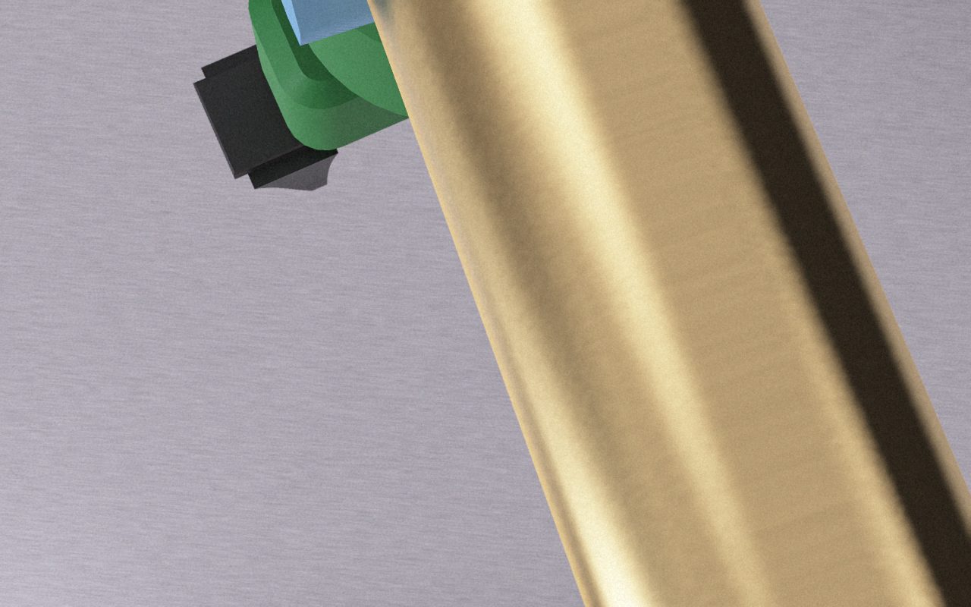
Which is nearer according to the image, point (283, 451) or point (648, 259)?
point (648, 259)

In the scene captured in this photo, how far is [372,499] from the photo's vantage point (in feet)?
6.206

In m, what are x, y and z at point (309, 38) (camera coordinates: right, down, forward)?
(-0.027, -0.041, 0.391)

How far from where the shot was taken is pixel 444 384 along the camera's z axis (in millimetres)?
1912

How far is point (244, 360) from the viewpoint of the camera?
1.916 m

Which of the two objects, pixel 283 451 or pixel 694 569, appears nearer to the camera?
pixel 694 569

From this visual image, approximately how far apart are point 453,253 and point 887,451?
63.56 inches

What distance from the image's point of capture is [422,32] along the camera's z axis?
35.8cm

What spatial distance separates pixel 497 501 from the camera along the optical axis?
6.205ft

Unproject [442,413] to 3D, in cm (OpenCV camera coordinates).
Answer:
(-3.2, 8.3, 190.7)

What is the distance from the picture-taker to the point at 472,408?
6.258 ft

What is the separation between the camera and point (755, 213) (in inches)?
13.14

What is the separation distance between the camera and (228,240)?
1937 mm

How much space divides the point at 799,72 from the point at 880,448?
1.668m

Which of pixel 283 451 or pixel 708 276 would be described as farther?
pixel 283 451

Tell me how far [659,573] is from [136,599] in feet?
5.213

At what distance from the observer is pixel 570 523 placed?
0.339 meters

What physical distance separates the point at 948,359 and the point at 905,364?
5.273 feet

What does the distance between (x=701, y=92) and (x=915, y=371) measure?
47mm

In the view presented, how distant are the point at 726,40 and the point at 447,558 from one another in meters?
1.553

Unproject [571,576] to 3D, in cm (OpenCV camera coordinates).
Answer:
(6.4, 20.3, 187.8)
